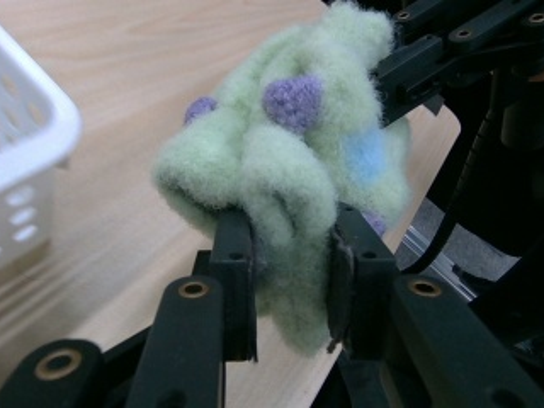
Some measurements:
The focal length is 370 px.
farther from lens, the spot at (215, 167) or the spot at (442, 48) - The spot at (442, 48).
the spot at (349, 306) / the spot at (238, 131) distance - 2 inches.
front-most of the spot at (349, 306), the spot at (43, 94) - The spot at (349, 306).
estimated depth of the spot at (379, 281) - 3 inches.
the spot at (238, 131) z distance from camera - 4 inches.
